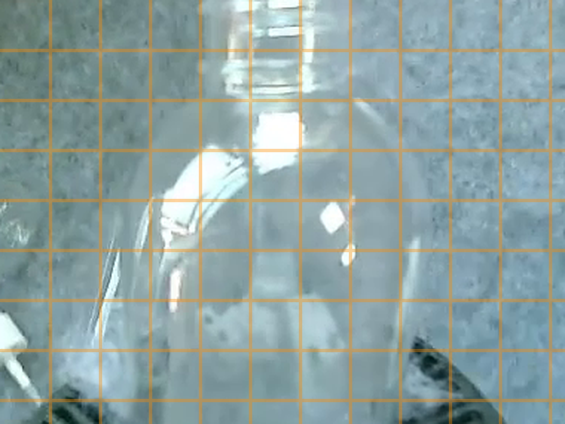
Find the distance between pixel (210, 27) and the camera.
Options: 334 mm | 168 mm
334 mm
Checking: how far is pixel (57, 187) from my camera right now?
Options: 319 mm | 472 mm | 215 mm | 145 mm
319 mm
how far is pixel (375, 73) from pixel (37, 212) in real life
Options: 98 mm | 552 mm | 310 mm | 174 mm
174 mm
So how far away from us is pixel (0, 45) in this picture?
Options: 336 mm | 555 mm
336 mm
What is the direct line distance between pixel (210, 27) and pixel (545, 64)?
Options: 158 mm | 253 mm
158 mm
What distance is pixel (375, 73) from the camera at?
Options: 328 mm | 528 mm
328 mm
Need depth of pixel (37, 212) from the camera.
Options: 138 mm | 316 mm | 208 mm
316 mm
